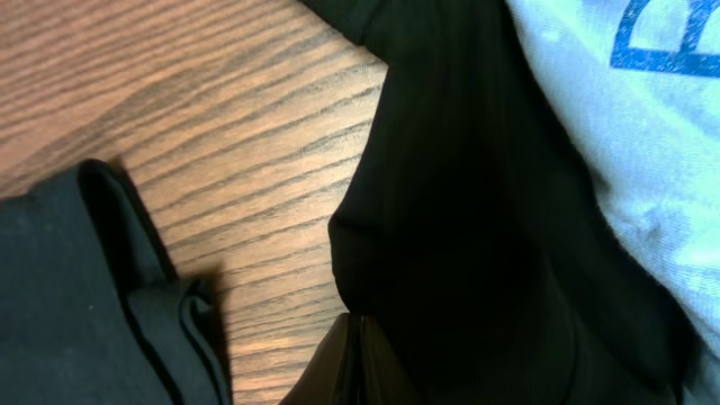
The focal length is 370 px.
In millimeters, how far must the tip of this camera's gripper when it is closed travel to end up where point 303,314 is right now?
68

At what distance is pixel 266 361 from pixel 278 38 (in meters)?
0.14

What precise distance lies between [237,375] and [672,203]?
0.18 m

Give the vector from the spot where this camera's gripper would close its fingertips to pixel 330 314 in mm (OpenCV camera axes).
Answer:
(-11, 13, 61)

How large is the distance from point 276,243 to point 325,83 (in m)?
0.07

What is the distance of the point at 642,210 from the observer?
0.355 feet

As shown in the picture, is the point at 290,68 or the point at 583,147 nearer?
the point at 583,147

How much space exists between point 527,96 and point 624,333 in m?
0.10

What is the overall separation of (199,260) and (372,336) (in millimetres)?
112

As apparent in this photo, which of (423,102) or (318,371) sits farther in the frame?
(423,102)

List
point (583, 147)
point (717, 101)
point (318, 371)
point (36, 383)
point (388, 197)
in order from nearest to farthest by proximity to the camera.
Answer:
point (318, 371) < point (717, 101) < point (583, 147) < point (388, 197) < point (36, 383)

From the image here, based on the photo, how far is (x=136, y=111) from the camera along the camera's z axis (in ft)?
0.51

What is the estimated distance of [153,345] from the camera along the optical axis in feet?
0.51

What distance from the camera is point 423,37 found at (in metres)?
0.13

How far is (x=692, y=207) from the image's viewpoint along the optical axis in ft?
0.33

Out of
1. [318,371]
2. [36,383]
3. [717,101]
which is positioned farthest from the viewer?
[36,383]

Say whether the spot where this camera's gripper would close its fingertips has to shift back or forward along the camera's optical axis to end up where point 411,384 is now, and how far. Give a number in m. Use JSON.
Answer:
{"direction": "back", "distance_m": 0.036}

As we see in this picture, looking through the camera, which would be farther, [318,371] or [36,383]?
[36,383]

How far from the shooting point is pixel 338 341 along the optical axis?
0.247 ft

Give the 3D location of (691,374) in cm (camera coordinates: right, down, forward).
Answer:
(12.1, 6.2, 13.1)

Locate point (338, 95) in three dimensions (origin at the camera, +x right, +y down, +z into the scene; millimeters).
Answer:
(-7, -41, 142)

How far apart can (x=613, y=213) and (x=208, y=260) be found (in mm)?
156

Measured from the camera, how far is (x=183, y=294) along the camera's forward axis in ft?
0.49

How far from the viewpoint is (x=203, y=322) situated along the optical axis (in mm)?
158

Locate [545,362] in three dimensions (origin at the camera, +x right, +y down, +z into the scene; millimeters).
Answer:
(71, 61, 136)

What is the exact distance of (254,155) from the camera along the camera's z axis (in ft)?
0.49

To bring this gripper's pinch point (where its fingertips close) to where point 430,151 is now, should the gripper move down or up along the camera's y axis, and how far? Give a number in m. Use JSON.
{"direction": "up", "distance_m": 0.053}
